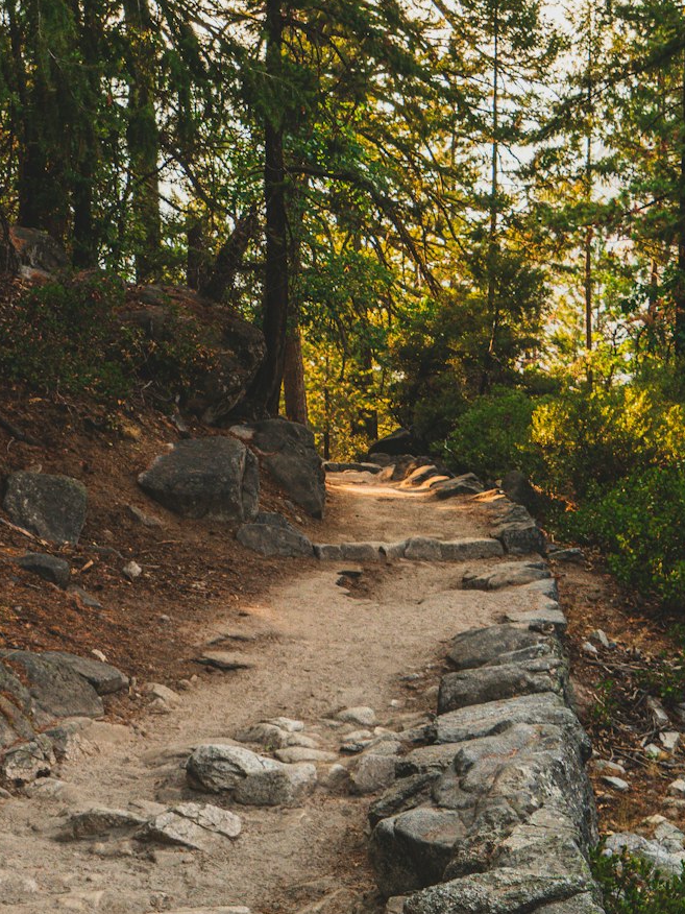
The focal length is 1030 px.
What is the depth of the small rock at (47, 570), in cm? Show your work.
Edge pixels: (18, 558), (70, 583)
Physical span ≈ 36.4 cm
Span in the image = sqrt((70 - 18)^2 + (583 - 558)^2) = 58 px
Distance = focal length * physical span / span in the image = 1030 * 36.4 / 58 = 646.4 cm
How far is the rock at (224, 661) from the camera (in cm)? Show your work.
Edge pixels: (192, 658), (255, 665)
Physical span ≈ 37.4 cm
Span in the image = sqrt((255 - 192)^2 + (665 - 658)^2) = 63 px
Distance = focal length * physical span / span in the image = 1030 * 37.4 / 63 = 611.5 cm
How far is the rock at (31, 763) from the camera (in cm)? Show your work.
Edge pixels: (1, 759), (54, 759)
Physical span ≈ 22.3 cm
Span in the image = 54 - 1 = 53 px
Distance = focal length * physical span / span in the image = 1030 * 22.3 / 53 = 433.4 cm
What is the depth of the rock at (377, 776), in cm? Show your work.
Edge pixels: (350, 773), (396, 773)
Physical span ≈ 19.5 cm
Span in the image = 396 - 350 = 46 px
Distance = focal length * physical span / span in the image = 1030 * 19.5 / 46 = 436.6 cm
